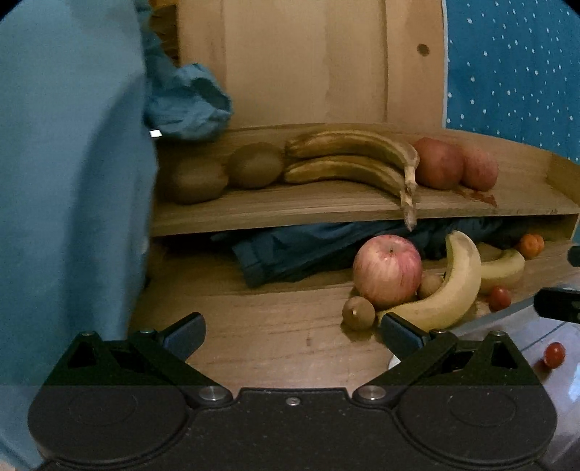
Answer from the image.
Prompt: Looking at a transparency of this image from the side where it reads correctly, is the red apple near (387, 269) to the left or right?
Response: right

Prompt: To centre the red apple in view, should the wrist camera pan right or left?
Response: right

